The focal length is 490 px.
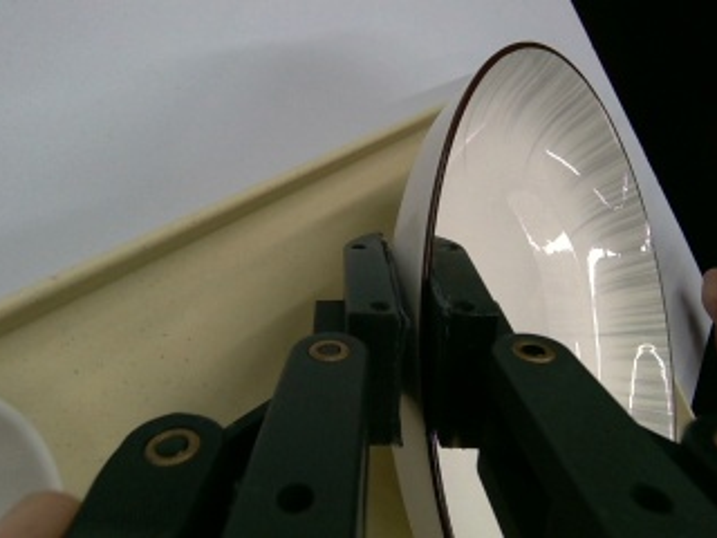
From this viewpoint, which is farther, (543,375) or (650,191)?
(650,191)

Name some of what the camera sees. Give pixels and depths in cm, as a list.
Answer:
- plate [538, 245]: 19.2 cm

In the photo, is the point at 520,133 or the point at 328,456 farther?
the point at 520,133

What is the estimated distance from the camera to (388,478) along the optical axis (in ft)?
0.47

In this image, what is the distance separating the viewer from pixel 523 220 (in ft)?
0.62

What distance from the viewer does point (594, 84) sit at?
37.0 centimetres

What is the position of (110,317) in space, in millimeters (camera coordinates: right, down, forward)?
(-55, 11, 106)

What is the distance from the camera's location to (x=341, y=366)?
6.9 cm

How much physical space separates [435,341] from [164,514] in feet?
0.16

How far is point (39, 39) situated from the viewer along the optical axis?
0.377 ft

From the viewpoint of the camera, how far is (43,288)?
0.300 ft

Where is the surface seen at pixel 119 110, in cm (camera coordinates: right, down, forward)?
(-6.1, -4.1, 12.4)

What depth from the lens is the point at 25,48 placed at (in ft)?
0.37

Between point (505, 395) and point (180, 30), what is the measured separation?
13.6 centimetres

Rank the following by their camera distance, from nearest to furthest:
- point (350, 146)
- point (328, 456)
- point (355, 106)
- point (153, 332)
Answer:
point (328, 456), point (153, 332), point (350, 146), point (355, 106)

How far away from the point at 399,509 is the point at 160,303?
0.09 meters

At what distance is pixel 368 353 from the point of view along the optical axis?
73mm

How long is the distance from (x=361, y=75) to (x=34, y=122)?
0.392ft
